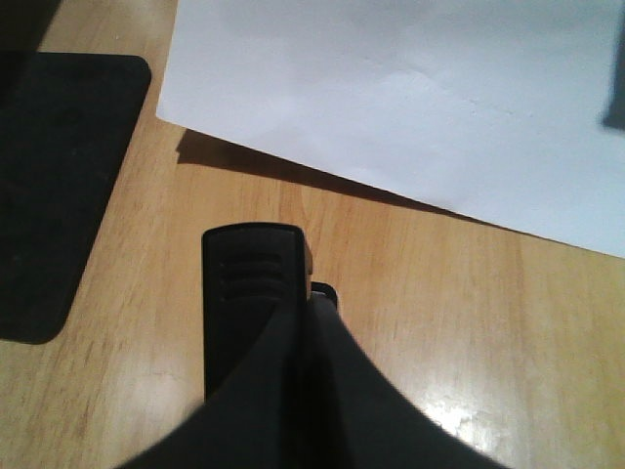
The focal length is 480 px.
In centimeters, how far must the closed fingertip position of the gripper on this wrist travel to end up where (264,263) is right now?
2.4

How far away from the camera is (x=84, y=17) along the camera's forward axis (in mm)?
353

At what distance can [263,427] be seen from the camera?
6.7cm

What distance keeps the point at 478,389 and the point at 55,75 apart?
0.298m

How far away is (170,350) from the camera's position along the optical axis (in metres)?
0.222

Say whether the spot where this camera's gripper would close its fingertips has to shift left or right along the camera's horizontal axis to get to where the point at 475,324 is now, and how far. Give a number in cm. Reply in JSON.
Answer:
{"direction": "right", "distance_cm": 7.4}

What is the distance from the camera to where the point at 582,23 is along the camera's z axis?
227mm

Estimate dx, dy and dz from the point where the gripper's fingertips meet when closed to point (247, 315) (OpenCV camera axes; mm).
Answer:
(-15, -2, 12)

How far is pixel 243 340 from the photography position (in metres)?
0.131

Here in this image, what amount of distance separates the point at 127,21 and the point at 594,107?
0.297 meters

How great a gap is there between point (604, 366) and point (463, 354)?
2.09 inches

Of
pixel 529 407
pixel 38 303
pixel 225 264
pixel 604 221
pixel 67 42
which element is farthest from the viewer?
pixel 67 42

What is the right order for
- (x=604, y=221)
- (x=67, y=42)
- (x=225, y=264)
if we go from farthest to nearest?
(x=67, y=42), (x=604, y=221), (x=225, y=264)

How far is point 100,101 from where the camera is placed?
294mm

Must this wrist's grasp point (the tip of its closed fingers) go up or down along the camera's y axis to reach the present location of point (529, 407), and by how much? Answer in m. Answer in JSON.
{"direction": "down", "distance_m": 0.046}

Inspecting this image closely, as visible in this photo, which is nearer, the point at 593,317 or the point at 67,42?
the point at 593,317

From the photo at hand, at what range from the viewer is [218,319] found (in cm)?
13.4

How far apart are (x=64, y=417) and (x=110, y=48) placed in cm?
23.6

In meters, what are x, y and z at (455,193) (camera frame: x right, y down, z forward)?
(0.073, -0.009, 0.229)

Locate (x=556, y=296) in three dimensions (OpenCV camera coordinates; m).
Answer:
(0.108, 0.035, 0.208)

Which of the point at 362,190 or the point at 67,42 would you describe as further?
the point at 67,42

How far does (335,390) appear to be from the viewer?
7.8 cm

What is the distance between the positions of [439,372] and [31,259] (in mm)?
208

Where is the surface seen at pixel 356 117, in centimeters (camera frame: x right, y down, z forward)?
(2.8, -4.9, 24.4)

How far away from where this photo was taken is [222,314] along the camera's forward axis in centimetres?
13.4

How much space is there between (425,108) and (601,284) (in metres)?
0.111

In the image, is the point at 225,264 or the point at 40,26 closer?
the point at 225,264
